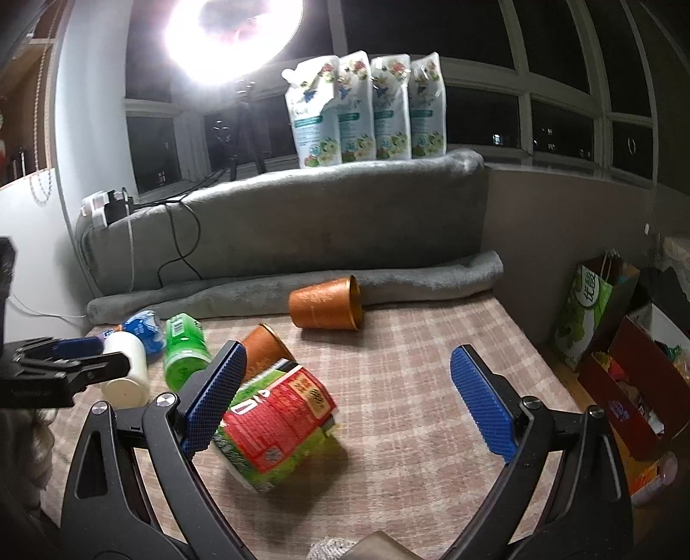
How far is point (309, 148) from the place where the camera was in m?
0.44

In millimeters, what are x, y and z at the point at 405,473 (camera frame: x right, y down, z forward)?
(48, 163, 166)

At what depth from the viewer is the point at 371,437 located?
20.5 cm

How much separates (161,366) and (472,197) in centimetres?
53.1

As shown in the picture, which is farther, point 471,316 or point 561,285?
point 561,285

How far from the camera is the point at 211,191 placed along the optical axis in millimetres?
368

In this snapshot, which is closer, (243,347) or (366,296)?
(243,347)

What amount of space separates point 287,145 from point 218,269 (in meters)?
0.85

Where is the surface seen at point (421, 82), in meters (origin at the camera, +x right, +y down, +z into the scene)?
(0.145, -0.366, 0.401)

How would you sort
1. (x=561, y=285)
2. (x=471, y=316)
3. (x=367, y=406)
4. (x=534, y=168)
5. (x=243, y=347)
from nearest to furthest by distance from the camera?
1. (x=243, y=347)
2. (x=367, y=406)
3. (x=471, y=316)
4. (x=534, y=168)
5. (x=561, y=285)

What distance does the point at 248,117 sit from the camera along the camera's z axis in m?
0.39

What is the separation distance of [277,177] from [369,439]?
353mm

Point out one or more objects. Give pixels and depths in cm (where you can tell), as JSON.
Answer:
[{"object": "ring light", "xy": [233, 35]}, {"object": "white wall", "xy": [29, 241]}, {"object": "rolled grey blanket", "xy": [252, 293], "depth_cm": 38.6}, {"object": "grey padded ledge", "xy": [280, 224], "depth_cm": 38.0}, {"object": "red-green cup", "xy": [276, 424], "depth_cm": 15.5}]

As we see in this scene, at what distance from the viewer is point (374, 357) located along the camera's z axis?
0.30m

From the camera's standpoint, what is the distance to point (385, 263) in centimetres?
41.3

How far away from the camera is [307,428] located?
0.17 metres

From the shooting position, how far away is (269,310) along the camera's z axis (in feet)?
1.28

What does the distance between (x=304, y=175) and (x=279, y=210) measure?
0.206 feet
